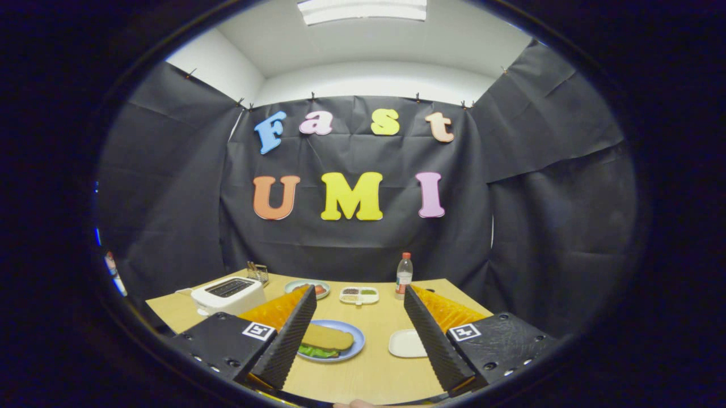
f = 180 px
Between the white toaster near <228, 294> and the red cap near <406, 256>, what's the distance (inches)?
24.7
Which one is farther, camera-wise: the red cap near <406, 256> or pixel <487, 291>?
pixel <487, 291>
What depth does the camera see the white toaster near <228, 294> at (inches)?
11.5
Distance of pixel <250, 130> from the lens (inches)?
41.3
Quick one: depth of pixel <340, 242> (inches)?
39.8
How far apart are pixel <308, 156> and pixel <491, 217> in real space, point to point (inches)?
48.9
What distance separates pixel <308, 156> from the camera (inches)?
41.9
